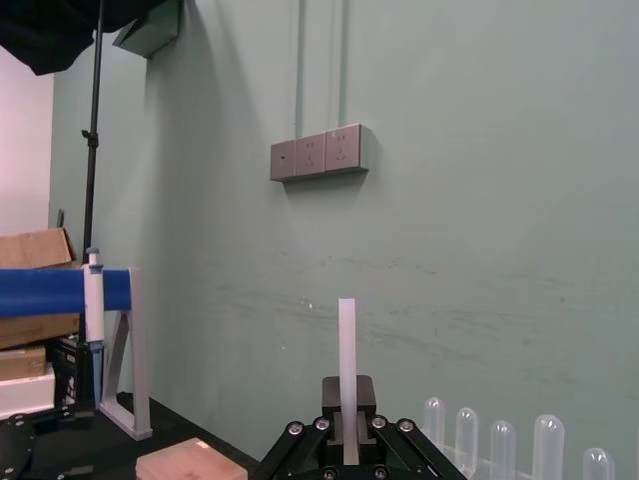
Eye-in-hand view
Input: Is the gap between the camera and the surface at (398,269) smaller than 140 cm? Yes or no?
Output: Yes
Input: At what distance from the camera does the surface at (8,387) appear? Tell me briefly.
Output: Approximately 139.9 cm.
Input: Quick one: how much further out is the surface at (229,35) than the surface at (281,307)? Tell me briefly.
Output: Depth difference is 16.5 cm.
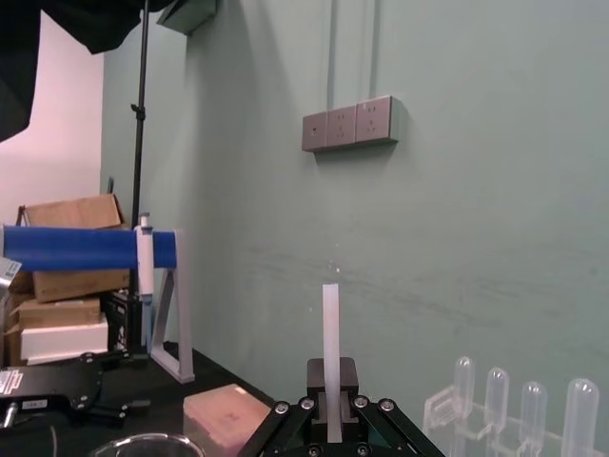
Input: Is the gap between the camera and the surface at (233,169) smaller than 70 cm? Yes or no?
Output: No
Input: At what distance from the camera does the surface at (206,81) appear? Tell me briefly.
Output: Approximately 136.3 cm.
